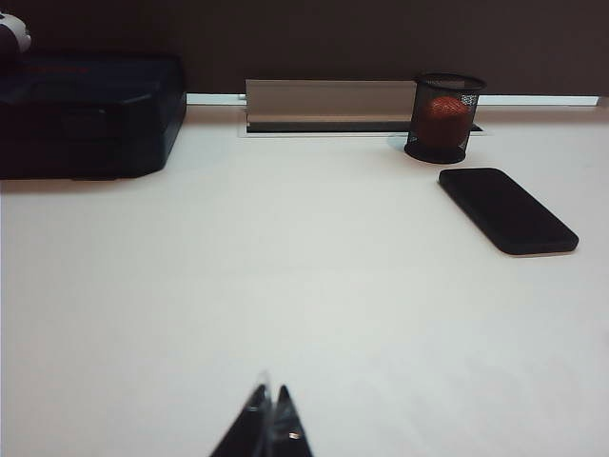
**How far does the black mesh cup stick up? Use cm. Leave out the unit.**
9.3

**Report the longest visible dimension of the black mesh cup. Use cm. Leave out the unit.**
12.3

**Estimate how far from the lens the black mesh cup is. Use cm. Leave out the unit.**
54.2

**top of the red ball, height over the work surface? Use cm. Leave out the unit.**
7.5

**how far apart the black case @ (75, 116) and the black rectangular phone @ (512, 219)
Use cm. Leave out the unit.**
45.7

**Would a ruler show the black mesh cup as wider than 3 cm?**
yes

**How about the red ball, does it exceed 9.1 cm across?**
no

